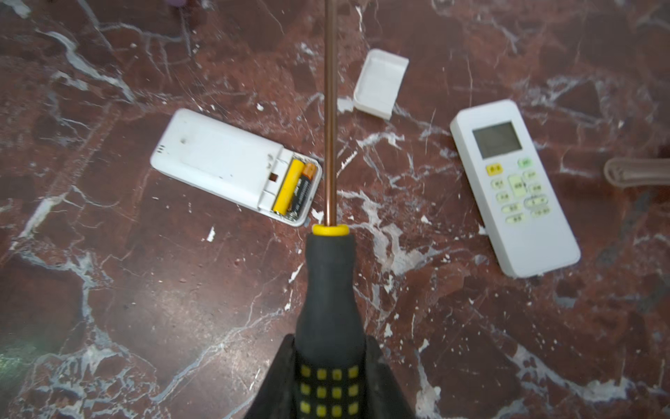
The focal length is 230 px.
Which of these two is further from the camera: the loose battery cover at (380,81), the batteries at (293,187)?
I'd go with the loose battery cover.

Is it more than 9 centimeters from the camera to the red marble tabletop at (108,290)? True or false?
true

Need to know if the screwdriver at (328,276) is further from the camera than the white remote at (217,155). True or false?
false

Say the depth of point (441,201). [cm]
Point (441,201) sits about 20 centimeters away.

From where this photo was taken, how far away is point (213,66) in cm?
About 22 centimeters from the camera.

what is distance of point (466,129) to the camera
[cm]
About 20 centimeters.

